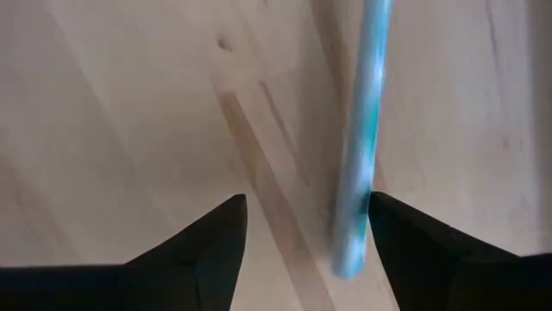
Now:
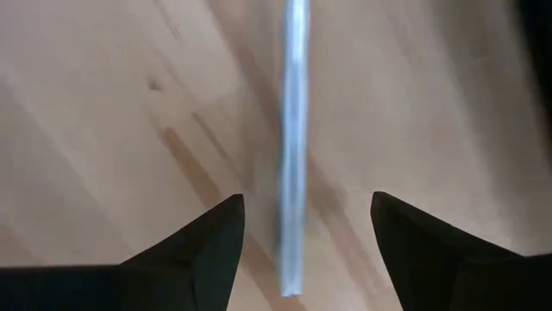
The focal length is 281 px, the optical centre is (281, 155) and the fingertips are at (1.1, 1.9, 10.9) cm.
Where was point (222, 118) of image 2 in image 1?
[290, 91]
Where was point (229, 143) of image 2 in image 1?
[292, 121]
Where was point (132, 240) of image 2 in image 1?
[174, 218]
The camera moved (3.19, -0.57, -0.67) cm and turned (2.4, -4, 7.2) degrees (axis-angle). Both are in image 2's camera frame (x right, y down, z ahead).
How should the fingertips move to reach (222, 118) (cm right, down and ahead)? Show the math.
In image 1: (290, 91)
Lens distortion: small
Without the rotation = (290, 91) rotated by (-2.4, 4, -7.2) degrees = (302, 101)
Disparity in x = 302 - 222 = 80 px
Pixels from centre = 302 - 281 = 21 px
Depth = (focal length * move right - pixels from centre * move ahead) / disparity = (281 * 3.19 - 21 * (-0.67)) / 80 = (896.39 - (-14.07)) / 80 = 910.46 / 80 = 11.4 cm
Right of the camera = (x - centre x) * depth / focal length = (222 - 281) * 11.4 / 281 = -2.4 cm
Down from the camera = (y - centre y) * depth / focal length = (118 - 155) * 11.4 / 281 = -1.5 cm
From the fingertips = (right, down, depth) - fingertips = (-2.4, -1.5, 11.4) - (1.1, 1.9, 10.9) = (-3.5, -3.4, 0.5) cm
Between the fingers? no
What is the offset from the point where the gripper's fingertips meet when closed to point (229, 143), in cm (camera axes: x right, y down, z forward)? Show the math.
In image 1: (292, 121)
Lens distortion: small
Without the rotation = (292, 121) rotated by (-2.4, 4, -7.2) degrees = (308, 130)
Disparity in x = 308 - 229 = 79 px
Pixels from centre = 308 - 281 = 27 px
Depth = (focal length * move right - pixels from centre * move ahead) / disparity = (281 * 3.19 - 27 * (-0.67)) / 79 = (896.39 - (-18.09)) / 79 = 914.48 / 79 = 11.6 cm
Right of the camera = (x - centre x) * depth / focal length = (229 - 281) * 11.6 / 281 = -2.1 cm
Down from the camera = (y - centre y) * depth / focal length = (143 - 155) * 11.6 / 281 = -0.5 cm
From the fingertips = (right, down, depth) - fingertips = (-2.1, -0.5, 11.6) - (1.1, 1.9, 10.9) = (-3.2, -2.4, 0.7) cm
Between the fingers? no
